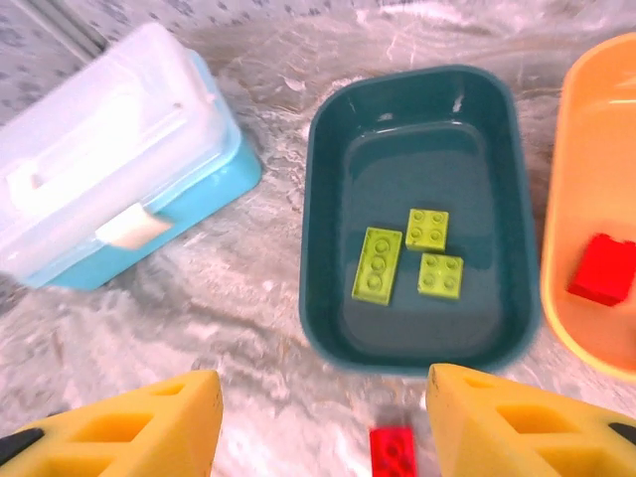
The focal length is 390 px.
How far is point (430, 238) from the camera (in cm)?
32.0
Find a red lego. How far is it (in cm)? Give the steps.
Position in the image: (603, 269)
Endpoints: (594, 301), (616, 241)
Size in pixels = √((616 − 594)² + (301 − 241)²) = 64 px
Real size ≈ 4.6 cm
Distance from the camera = focal length × real size ÷ size in pixels = 390 × 4.6 ÷ 64 = 28.0 cm
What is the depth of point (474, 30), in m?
0.399
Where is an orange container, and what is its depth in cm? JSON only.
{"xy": [581, 149], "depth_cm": 31.8}
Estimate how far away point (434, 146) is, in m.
0.365
